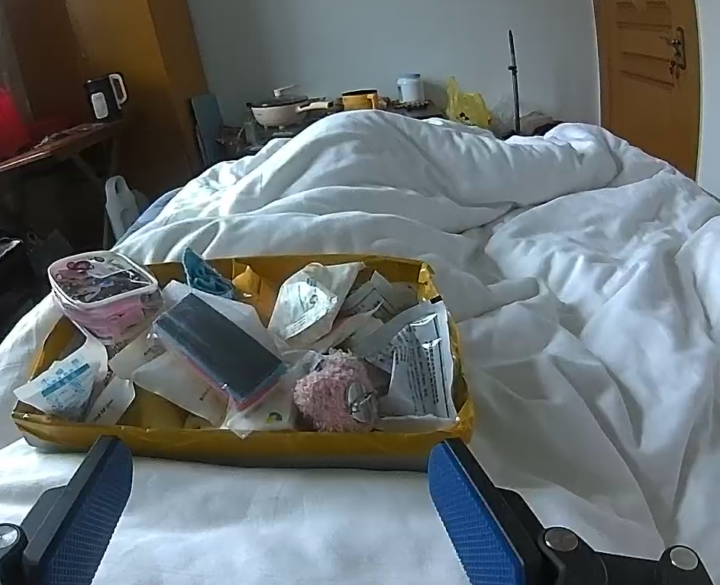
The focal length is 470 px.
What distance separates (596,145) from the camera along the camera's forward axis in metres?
0.881

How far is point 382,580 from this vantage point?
17.2 cm

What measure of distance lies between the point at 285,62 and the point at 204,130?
0.616m

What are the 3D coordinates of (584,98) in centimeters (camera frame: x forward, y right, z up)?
(261.2, 149.0, 123.9)

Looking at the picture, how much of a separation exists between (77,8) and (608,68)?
117.48 inches

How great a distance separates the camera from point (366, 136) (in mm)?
759

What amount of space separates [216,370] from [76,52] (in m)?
2.458

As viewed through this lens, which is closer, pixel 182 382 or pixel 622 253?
pixel 182 382

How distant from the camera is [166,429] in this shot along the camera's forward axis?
0.777 feet

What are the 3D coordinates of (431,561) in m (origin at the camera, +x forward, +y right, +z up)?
(0.182, 0.036, -0.117)

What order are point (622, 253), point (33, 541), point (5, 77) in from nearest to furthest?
point (33, 541), point (622, 253), point (5, 77)

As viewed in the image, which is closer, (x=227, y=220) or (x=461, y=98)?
(x=227, y=220)

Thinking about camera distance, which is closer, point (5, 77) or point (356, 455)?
point (356, 455)

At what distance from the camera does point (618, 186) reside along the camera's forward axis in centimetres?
86.1

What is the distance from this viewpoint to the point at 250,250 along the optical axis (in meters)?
0.430

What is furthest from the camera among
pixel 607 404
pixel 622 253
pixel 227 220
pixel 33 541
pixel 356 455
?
pixel 622 253

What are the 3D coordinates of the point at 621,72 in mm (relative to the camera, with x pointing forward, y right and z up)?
(2250, 1591, 1279)

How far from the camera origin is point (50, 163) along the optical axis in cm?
198.5

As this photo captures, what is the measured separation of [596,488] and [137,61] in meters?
2.360

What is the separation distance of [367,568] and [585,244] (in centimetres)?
65.6

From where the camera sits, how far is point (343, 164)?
70.6 centimetres

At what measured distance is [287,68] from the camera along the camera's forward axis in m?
2.411

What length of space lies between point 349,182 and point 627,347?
0.454 m
